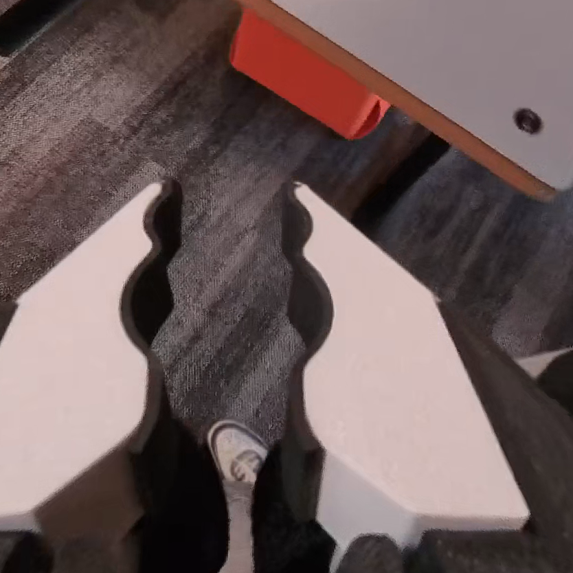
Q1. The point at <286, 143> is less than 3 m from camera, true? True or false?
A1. true

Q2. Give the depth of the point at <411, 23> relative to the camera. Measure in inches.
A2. ~26.1 in

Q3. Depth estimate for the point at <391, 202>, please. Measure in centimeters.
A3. ~139.2 cm

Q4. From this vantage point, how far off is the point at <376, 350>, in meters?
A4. ~0.089 m

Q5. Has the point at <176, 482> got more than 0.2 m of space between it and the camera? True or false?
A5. true

